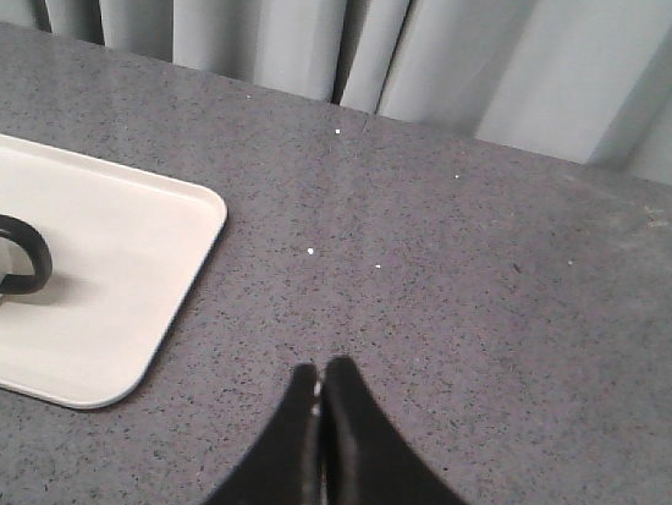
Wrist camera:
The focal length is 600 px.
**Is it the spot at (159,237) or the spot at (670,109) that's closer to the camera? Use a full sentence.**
From the camera's viewpoint, the closer of the spot at (159,237) and the spot at (670,109) is the spot at (159,237).

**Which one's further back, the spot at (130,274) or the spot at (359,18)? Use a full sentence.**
Checking the spot at (130,274) against the spot at (359,18), the farther from the camera turns out to be the spot at (359,18).

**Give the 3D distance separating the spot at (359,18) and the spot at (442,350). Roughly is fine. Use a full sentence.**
From the spot at (359,18) to the spot at (442,350) it is 0.35 metres.

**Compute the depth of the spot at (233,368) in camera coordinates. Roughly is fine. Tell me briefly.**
The spot at (233,368) sits 0.41 metres from the camera.

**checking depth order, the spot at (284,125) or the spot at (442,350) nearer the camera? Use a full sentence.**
Comparing how far the spot at (284,125) and the spot at (442,350) are from the camera, the nearer is the spot at (442,350).

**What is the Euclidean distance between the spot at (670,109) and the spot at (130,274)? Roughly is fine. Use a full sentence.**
Taking depth into account, the spot at (670,109) and the spot at (130,274) are 0.56 metres apart.

